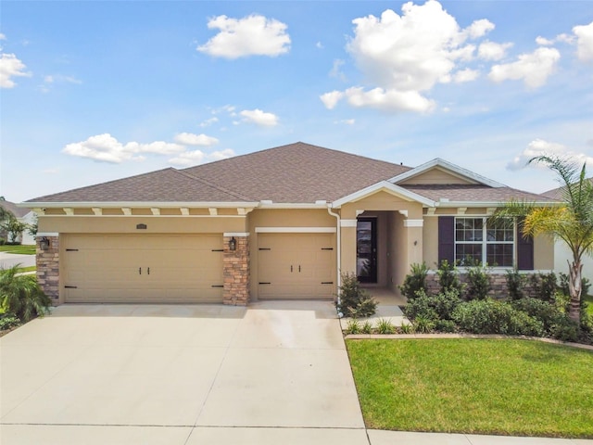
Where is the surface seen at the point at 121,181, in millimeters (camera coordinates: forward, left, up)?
(10781, 5426, 1281)

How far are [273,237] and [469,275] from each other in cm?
574

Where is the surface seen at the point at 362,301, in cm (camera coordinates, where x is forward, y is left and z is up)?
(898, -171, -205)

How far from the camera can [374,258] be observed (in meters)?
12.5

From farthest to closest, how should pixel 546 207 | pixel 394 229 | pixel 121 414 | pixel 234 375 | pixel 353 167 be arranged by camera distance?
pixel 353 167
pixel 394 229
pixel 546 207
pixel 234 375
pixel 121 414

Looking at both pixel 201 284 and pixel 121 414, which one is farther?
pixel 201 284

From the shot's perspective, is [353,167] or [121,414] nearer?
[121,414]

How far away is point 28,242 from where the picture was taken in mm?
40344

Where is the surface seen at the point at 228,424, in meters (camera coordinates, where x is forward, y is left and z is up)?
(4.53, 0.89, -2.63)

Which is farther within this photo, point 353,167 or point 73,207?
point 353,167

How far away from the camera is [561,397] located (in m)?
5.06

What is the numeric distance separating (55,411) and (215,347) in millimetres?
2814

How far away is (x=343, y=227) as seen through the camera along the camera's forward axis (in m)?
9.82

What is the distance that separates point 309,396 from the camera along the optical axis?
5.23 metres

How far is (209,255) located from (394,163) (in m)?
8.81

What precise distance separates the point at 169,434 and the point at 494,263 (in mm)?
9601

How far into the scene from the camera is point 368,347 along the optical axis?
22.8 ft

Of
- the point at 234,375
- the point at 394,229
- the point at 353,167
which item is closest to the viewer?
the point at 234,375

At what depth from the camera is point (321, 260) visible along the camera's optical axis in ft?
35.0

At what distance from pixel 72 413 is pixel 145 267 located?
5.57 m

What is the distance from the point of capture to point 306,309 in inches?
377

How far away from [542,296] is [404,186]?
505 centimetres

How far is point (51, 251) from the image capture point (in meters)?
9.88
